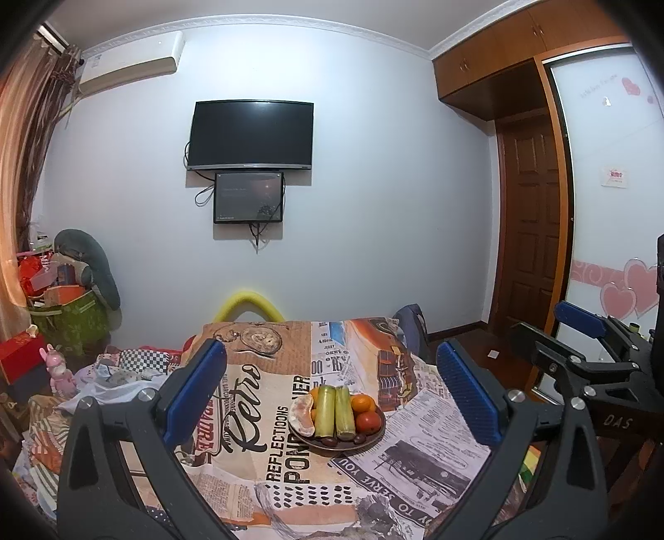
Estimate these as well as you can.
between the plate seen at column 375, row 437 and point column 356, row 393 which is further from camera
Point column 356, row 393.
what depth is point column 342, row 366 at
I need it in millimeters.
654mm.
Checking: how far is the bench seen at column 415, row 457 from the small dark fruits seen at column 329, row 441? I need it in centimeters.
15.8cm.
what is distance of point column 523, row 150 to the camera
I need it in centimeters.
154.6cm.
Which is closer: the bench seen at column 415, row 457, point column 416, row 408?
The bench seen at column 415, row 457.
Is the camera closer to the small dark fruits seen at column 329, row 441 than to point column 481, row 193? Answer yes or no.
Yes.
